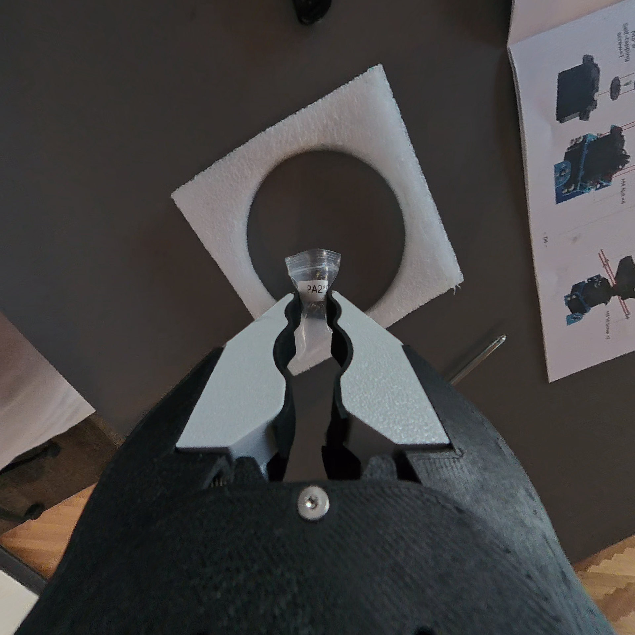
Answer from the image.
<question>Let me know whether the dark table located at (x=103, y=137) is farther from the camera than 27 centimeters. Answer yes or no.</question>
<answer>No</answer>
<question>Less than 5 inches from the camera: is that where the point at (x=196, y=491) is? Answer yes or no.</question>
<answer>Yes</answer>
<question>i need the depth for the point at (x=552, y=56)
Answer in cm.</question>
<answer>About 14 centimeters.</answer>
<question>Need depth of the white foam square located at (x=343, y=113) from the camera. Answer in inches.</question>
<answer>5 inches, roughly.</answer>
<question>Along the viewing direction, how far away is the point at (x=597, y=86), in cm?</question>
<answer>About 14 centimeters.</answer>
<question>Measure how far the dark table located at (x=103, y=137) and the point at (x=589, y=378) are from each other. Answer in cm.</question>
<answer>Estimated: 34 centimeters.</answer>
